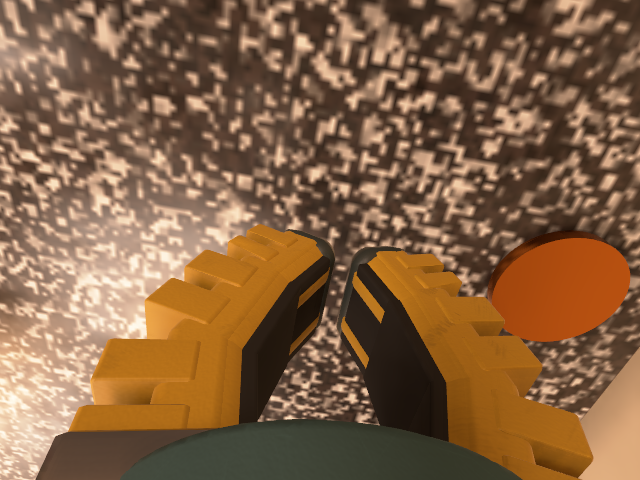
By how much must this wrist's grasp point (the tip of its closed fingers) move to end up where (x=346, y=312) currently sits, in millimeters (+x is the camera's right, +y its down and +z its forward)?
(3, 4, 2)

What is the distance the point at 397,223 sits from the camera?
0.681ft

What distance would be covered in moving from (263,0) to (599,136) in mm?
160

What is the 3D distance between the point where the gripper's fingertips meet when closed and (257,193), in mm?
103

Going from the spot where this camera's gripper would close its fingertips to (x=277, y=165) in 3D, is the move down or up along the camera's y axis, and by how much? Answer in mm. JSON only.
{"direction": "up", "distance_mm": 55}

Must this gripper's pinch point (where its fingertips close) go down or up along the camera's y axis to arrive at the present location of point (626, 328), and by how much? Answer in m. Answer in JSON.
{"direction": "down", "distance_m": 0.034}

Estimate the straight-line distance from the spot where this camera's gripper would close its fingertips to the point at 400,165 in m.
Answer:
0.099

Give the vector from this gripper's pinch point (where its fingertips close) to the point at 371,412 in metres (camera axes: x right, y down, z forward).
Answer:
(0.032, 0.106, 0.167)

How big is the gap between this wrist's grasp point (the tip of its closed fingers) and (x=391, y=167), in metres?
0.097

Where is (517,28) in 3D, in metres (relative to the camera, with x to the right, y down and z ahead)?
(0.080, -0.086, 0.161)

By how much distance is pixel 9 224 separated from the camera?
22.2 cm

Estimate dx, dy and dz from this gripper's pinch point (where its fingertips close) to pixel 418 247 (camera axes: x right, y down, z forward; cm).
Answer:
(4.9, -1.4, 9.7)

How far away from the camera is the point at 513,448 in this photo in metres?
0.064

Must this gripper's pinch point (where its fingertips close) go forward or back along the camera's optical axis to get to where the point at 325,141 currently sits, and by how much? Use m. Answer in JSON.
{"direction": "forward", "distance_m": 0.071}

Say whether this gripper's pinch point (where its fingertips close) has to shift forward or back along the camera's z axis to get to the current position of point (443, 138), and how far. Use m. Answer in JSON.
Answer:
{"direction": "forward", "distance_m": 0.067}

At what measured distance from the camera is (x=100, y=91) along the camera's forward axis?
0.182 m

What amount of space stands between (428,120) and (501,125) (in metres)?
0.033

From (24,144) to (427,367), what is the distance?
0.219 m

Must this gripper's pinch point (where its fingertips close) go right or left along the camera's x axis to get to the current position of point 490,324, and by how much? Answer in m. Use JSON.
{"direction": "right", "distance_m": 0.035}

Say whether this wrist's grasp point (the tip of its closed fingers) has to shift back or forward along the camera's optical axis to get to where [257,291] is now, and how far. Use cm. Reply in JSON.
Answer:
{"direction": "back", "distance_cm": 2.9}
